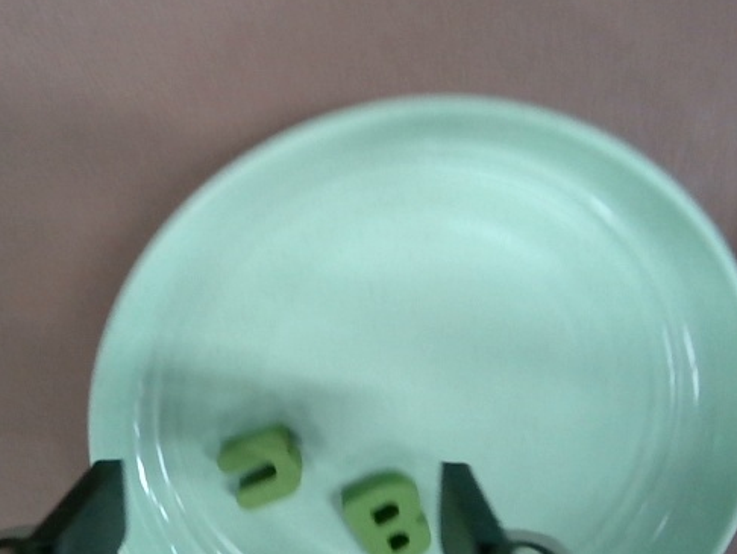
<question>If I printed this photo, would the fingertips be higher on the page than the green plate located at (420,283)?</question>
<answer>No.</answer>
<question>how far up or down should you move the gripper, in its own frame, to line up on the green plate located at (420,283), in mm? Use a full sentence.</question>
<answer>The up/down offset of the green plate located at (420,283) from the tool axis, in the gripper's own frame, is 59mm up.</answer>
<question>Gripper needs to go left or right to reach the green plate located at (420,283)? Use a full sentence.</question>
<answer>Aligning the TCP with the green plate located at (420,283) requires a shift to the right.</answer>
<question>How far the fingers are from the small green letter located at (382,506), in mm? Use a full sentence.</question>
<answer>Measured at the fingertips, my distance to the small green letter located at (382,506) is 44mm.</answer>
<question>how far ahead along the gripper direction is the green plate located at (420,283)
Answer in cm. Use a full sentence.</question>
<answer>For the fingertips to be even with the green plate located at (420,283), the arm must advance 2.3cm.</answer>
